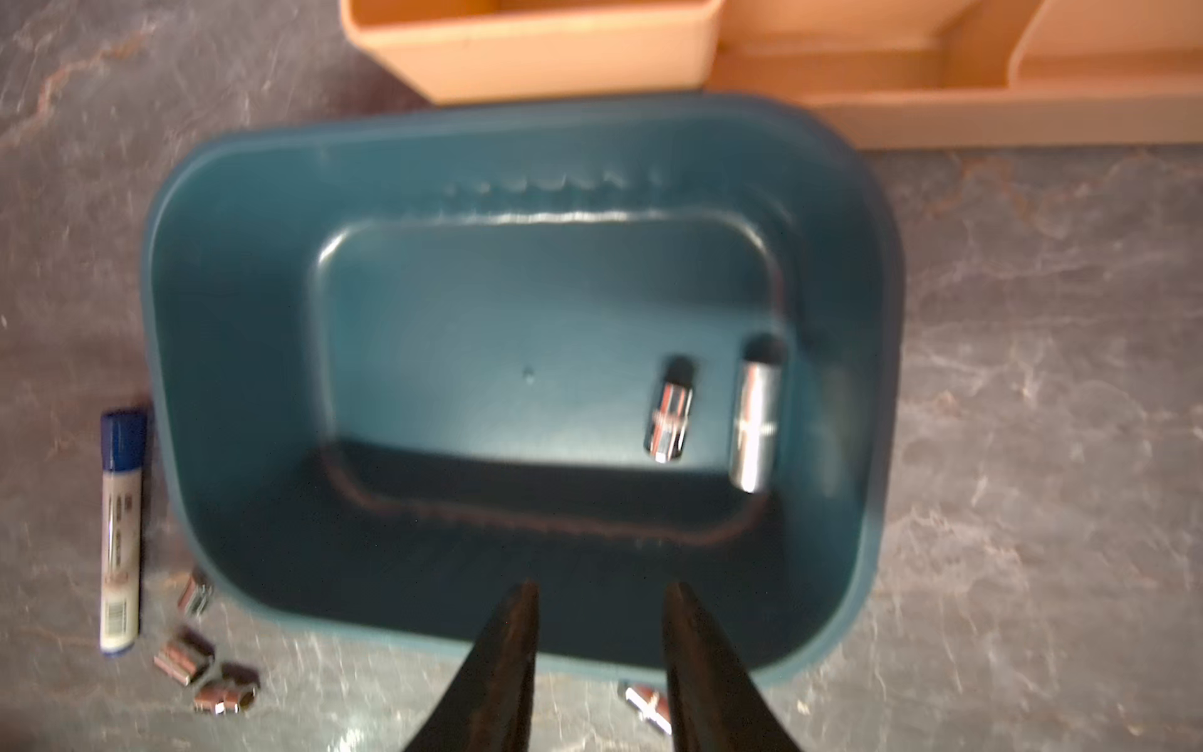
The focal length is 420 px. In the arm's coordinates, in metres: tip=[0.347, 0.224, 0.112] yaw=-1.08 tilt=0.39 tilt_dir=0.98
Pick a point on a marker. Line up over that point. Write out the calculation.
Marker: at (123, 427)
Spot straight below the gripper: (637, 461)
Gap right in the image: about -0.283 m
Gap up in the image: about 0.004 m
Image right, in the arm's axes = (cos(yaw), sin(yaw)) = (cos(-1.08), sin(-1.08)) = (0.471, -0.882)
Image up, in the arm's axes = (-sin(yaw), cos(yaw)) = (0.882, 0.471)
Move = gap right * image right + gap up * image up = -0.283 * (0.471, -0.882) + 0.004 * (0.882, 0.471) = (-0.130, 0.251) m
Goal = tip + move = (0.347, 0.224) + (-0.130, 0.251) = (0.217, 0.475) m
Distance to move = sqrt((-0.130)^2 + 0.251^2) = 0.283 m
Already lined up (within 0.02 m)? 0.283 >= 0.02, so no
